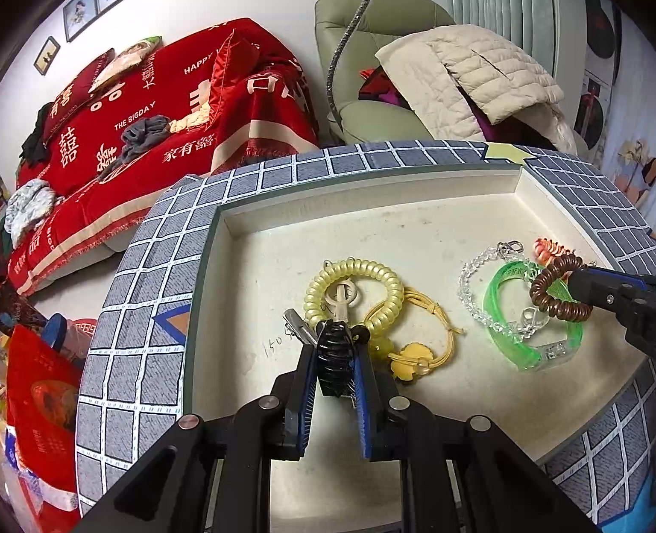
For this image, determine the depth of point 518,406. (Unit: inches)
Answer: 3.8 in
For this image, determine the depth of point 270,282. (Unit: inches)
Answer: 6.9 in
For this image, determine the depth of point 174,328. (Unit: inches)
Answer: 6.4 in
